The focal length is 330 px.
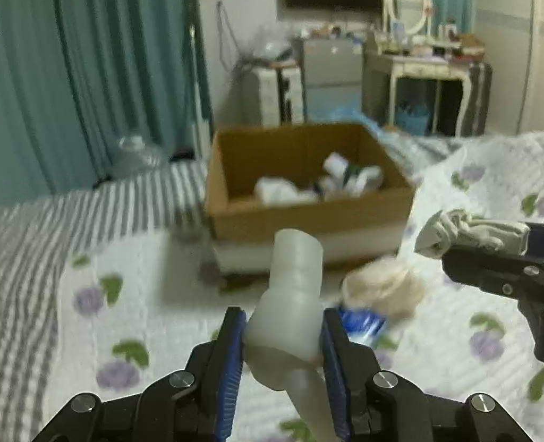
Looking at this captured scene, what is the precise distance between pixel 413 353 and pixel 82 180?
203.8cm

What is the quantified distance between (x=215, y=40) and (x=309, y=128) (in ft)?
5.892

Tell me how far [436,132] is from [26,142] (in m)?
2.792

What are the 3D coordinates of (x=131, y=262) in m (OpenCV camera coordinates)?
(-0.175, 0.050, 0.378)

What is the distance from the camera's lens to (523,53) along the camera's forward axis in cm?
167.3

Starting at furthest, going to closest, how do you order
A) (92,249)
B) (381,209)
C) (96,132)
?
(96,132), (92,249), (381,209)

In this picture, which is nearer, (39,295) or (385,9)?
(39,295)

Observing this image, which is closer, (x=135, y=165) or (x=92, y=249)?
(x=92, y=249)

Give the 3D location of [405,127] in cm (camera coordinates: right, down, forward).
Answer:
(90.3, -64.2, 203.2)

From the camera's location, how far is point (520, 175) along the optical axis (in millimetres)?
420

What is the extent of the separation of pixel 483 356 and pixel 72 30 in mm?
2343

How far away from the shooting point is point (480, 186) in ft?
1.507

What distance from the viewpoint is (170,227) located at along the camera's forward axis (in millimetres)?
435

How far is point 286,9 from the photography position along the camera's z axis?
181.9 centimetres

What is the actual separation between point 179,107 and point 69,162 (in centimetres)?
82.7

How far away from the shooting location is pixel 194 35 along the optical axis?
72.37 inches

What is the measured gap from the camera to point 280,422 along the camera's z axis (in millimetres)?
240

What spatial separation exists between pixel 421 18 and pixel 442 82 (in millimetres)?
545

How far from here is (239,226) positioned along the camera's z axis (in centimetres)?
30.5

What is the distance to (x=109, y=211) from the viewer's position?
1.587 feet

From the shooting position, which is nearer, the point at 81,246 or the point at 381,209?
the point at 381,209

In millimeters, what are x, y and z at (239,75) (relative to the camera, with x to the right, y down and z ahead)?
(-218, -961, 1997)

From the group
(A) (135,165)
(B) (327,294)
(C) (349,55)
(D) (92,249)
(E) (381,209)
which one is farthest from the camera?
(C) (349,55)
